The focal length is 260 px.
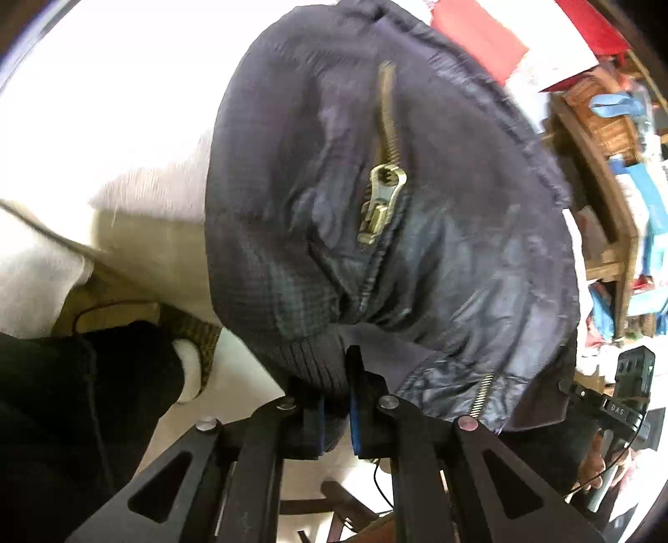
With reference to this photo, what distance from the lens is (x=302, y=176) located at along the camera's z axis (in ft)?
0.30

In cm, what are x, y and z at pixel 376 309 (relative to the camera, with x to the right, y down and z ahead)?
(2.0, 1.0, 11.2)

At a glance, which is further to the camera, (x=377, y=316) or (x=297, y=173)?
(x=377, y=316)

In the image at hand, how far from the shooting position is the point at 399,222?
0.10 metres

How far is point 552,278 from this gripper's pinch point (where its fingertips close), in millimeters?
164

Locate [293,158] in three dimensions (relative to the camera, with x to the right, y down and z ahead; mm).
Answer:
(-15, -50, 91)

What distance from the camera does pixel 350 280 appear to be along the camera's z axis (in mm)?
103

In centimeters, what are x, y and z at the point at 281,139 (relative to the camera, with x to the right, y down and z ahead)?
(-2.0, -5.9, 8.9)

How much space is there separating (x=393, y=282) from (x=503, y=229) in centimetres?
7.3

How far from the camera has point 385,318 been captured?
0.12m

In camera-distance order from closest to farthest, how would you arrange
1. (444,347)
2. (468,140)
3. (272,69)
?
(272,69) → (468,140) → (444,347)

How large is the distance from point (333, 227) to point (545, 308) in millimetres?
170

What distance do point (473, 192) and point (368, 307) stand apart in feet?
0.25

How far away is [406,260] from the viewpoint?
10.6 cm

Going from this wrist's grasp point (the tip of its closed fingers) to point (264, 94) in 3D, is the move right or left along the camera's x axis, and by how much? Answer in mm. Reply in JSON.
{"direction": "left", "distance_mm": 30}

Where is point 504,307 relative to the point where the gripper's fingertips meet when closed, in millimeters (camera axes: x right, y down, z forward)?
(107, -22, 2)

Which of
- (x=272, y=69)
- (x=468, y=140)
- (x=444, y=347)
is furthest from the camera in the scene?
(x=444, y=347)

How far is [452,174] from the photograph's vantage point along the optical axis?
104 millimetres

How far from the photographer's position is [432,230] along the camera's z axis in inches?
4.14

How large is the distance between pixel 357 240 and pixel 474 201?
64 mm

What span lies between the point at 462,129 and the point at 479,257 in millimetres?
71

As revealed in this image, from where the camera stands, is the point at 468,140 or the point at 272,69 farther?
the point at 468,140

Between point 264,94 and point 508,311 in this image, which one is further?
point 508,311

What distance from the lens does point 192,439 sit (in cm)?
5.6

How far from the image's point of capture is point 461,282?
0.381 ft

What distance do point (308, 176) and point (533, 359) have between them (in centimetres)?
21.6
